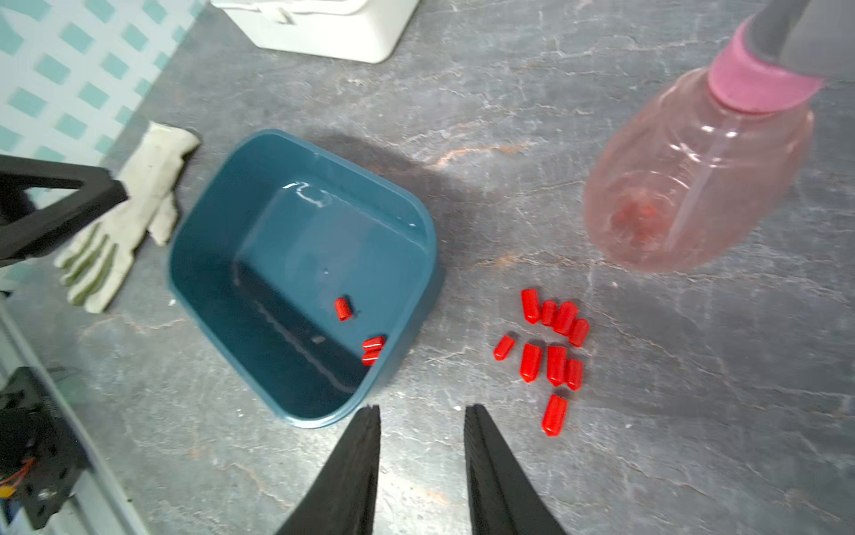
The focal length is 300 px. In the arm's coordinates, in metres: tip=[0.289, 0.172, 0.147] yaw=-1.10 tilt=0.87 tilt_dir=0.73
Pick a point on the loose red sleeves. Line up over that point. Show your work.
Loose red sleeves: pixel (555, 364)
Spot straight below the gripper: (477, 403)
Gap right in the picture ≈ 0.056 m
Gap up in the picture ≈ 0.024 m
Picture right, in the arm's axes = (cos(yaw), sin(yaw)) = (cos(-1.10), sin(-1.10)) = (0.454, -0.891)
Picture up, in the arm's axes = (-sin(yaw), cos(yaw)) = (0.891, 0.454)
Move = gap right · picture right + gap up · picture up = 0.056 · (0.454, -0.891) + 0.024 · (0.891, 0.454) = (0.047, -0.039) m
Goal = tip + move = (0.289, 0.172) + (0.047, -0.039) = (0.336, 0.133) m
Distance to move = √(0.047² + (-0.039)²) = 0.061 m
Lined up to begin with (within 0.02 m)? 0.061 ≥ 0.02, so no
